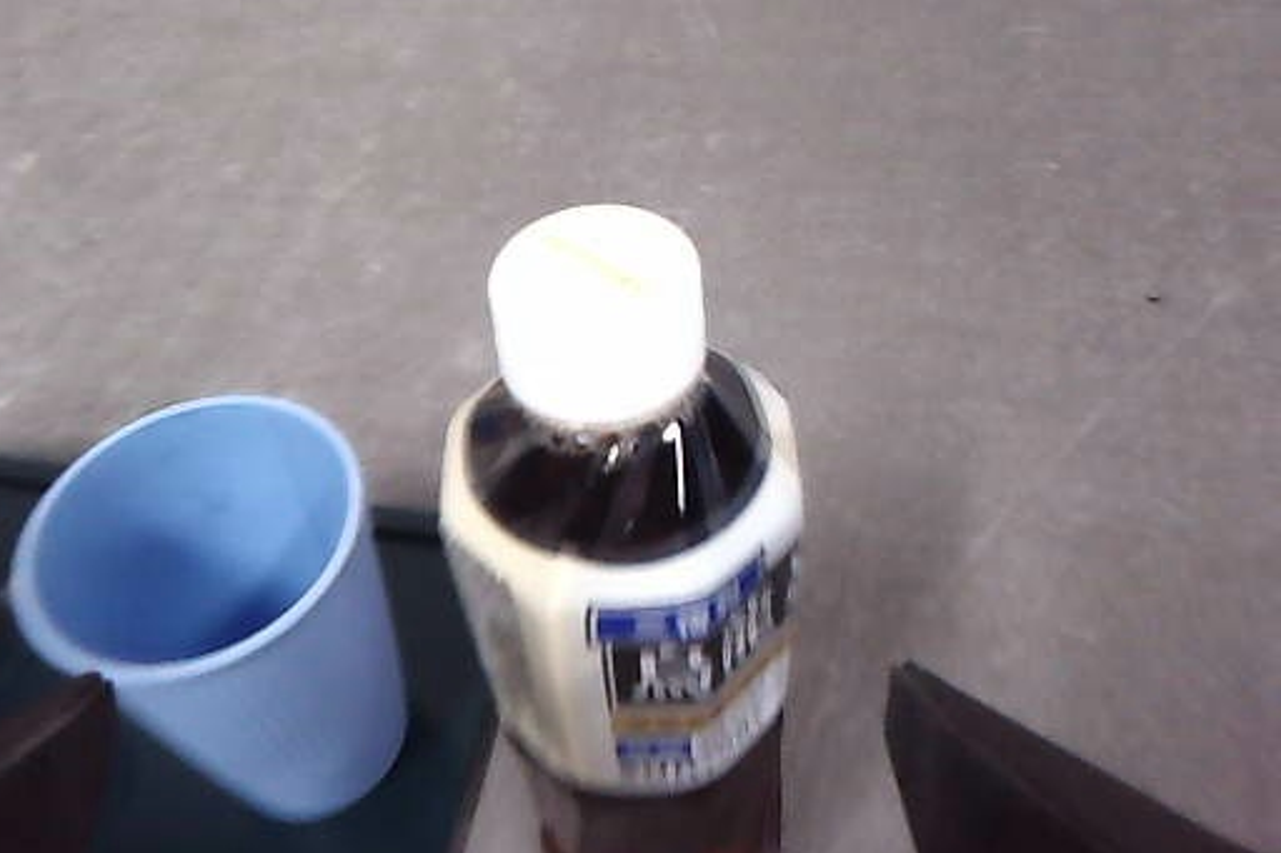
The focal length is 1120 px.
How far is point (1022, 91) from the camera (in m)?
0.500
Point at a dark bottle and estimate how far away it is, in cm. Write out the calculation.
Position in the image: (631, 586)
Edges: (454, 574), (794, 574)
Size in the image = 794 - 454 = 340 px
Actual size ≈ 5.7 cm
Distance from the camera = focal length · actual size / size in the image = 1120 · 5.7 / 340 = 18.8 cm
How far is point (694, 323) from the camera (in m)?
0.163
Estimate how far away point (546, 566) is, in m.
0.174
